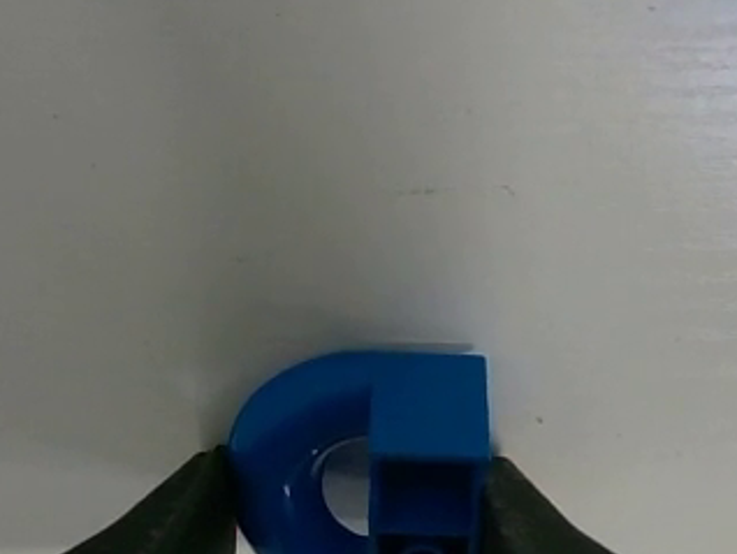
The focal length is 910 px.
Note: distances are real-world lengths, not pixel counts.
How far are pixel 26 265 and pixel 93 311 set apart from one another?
0.011 m

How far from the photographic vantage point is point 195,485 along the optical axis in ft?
0.403

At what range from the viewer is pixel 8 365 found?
13.6cm

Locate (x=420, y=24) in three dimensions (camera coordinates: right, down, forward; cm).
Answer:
(0.6, -2.7, 10.2)

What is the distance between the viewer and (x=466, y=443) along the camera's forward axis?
0.382 feet

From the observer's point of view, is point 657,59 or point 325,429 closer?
point 657,59

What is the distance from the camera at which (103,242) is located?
122 mm

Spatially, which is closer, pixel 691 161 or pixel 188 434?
pixel 691 161

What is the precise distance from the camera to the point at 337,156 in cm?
11.2

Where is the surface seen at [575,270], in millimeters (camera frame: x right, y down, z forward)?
(28, -1, 122)

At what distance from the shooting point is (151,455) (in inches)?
5.84

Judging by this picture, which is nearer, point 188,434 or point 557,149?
point 557,149

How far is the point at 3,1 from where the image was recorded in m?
0.102

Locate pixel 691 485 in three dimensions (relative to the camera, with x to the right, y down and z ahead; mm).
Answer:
(55, 35, 150)

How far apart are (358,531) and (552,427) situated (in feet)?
0.130

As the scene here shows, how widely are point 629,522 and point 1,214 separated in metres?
0.113

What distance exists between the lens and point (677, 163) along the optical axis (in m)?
0.111

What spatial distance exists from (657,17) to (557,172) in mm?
21

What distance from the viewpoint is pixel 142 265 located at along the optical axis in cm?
12.4

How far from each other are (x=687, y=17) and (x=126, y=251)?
0.075 metres

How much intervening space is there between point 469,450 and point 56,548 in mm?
91
